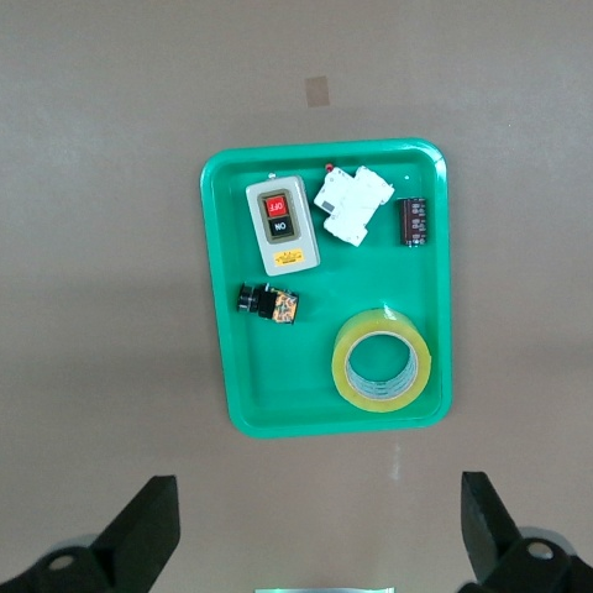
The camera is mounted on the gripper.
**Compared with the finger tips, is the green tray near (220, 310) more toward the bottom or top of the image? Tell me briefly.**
The green tray near (220, 310) is nearer the top of the image than the finger tips.

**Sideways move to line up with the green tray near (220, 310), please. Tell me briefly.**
About 137 millimeters left.

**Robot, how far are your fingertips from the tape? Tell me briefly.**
My estimate: 424 millimeters.

